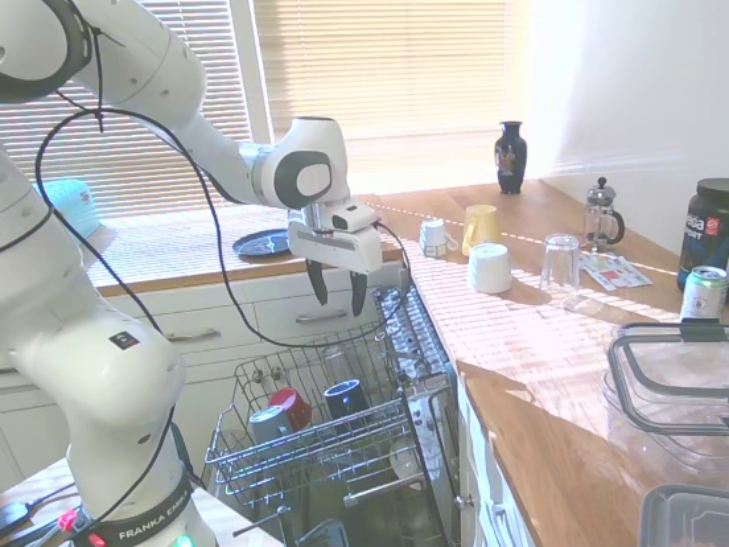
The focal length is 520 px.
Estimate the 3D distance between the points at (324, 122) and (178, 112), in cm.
25.8
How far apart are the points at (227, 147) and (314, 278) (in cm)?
28.8
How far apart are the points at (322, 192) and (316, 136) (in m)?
0.087
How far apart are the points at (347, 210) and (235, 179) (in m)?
0.180
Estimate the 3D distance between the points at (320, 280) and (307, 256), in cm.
5.4
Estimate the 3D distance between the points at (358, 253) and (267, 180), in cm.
19.4
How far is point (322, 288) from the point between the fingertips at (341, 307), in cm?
5.1
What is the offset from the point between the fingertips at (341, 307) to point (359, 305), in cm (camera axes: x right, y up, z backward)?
3.9, 0.5, 3.4
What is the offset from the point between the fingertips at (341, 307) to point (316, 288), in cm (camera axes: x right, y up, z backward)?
-4.8, 3.5, -0.4
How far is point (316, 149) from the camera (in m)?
0.800
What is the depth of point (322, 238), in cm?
91.2
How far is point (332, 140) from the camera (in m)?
0.824
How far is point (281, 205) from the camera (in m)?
0.775
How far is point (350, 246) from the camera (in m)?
0.878
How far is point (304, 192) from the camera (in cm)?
77.1
